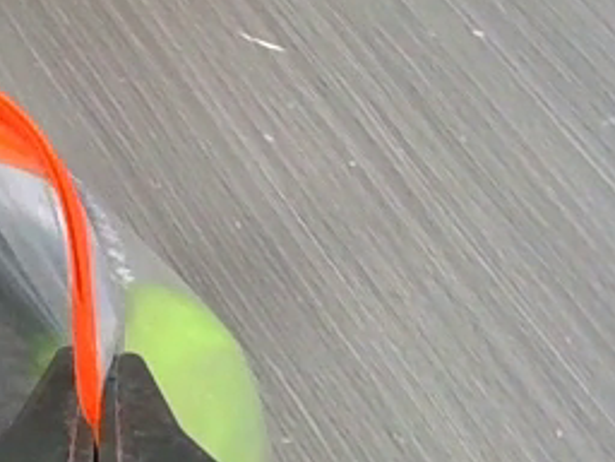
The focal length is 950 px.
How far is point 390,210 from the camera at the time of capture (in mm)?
464

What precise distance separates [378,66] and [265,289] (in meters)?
0.152

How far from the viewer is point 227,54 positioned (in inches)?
19.19

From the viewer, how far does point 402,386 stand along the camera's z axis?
417 millimetres

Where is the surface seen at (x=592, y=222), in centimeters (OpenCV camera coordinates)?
(13.4, -0.4, 49.4)

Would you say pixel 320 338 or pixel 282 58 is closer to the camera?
pixel 320 338

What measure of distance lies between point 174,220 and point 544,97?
0.218 metres

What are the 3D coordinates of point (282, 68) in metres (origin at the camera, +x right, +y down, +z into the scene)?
(-0.014, -0.083, 0.492)

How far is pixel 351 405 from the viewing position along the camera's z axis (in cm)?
40.6

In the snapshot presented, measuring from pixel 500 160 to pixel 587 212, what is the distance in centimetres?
4.8

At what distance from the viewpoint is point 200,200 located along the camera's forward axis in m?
0.437

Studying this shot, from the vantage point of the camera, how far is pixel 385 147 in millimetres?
483

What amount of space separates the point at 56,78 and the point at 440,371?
0.225 meters

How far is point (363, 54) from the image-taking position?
512 millimetres

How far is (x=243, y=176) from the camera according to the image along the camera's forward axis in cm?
45.1

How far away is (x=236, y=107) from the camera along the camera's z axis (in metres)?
0.471

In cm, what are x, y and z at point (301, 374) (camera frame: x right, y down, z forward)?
(-0.4, 6.1, 40.6)

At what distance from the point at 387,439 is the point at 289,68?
19.6cm

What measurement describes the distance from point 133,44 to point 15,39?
0.059 m
